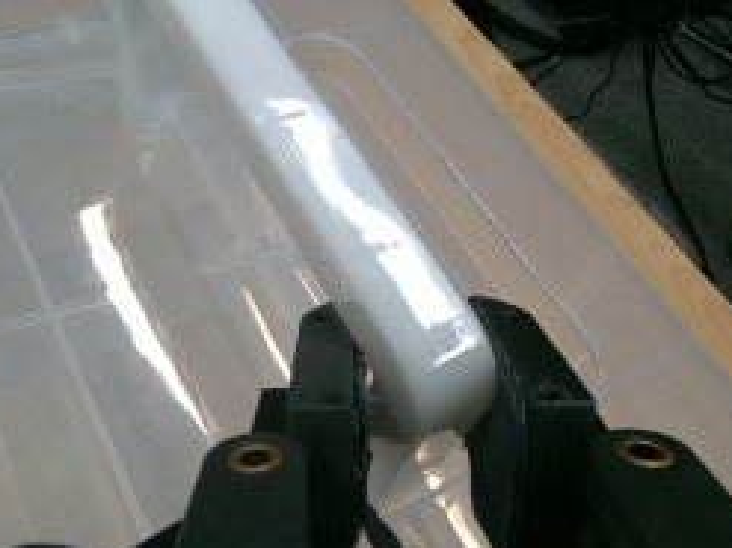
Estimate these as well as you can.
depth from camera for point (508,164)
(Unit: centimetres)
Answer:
43.0
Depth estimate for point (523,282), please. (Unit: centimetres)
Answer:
38.0
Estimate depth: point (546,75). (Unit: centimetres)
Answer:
151.1
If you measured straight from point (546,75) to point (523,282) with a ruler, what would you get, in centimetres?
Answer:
126.5
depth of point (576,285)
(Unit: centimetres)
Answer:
38.6
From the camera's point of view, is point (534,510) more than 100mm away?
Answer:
No
